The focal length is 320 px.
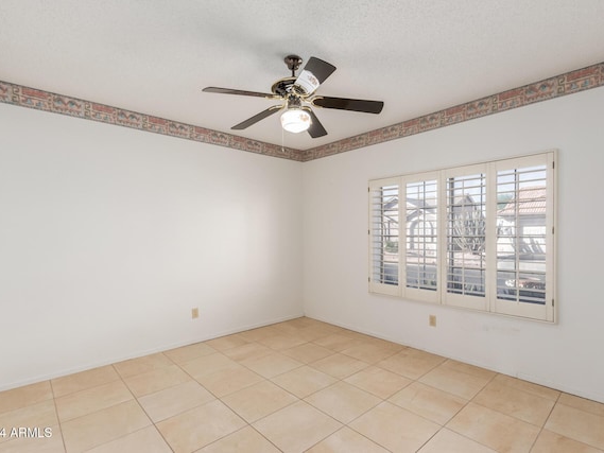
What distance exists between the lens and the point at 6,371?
2.78m

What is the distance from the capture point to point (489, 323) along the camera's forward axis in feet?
9.56

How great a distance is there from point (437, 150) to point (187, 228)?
295 cm

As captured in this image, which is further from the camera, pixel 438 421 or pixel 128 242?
pixel 128 242

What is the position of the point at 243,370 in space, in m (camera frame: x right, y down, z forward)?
(-0.55, 1.38, 3.08)

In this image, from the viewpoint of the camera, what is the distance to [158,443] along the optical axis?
6.71 ft

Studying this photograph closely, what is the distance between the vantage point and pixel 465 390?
257cm

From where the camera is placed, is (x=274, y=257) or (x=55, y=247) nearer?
(x=55, y=247)

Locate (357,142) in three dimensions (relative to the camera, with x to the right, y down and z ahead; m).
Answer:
(0.73, -1.10, 4.15)

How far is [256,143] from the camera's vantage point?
14.5 ft

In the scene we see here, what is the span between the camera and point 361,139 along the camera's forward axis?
13.4 feet

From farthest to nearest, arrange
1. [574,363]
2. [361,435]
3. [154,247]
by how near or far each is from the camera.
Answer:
[154,247] → [574,363] → [361,435]

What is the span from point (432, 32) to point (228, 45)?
1326 millimetres

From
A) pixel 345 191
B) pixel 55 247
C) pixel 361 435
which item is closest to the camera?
pixel 361 435

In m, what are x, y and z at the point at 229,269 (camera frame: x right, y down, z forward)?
(-0.93, 0.56, 4.18)

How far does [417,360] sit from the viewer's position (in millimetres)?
3202

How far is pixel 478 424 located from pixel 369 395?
785 mm

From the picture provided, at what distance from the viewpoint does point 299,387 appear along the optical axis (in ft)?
8.93

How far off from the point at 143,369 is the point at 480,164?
378 centimetres

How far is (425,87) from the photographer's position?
2.74m

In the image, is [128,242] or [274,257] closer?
[128,242]

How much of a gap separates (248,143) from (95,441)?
11.2 ft

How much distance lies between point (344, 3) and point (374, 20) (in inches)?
9.4
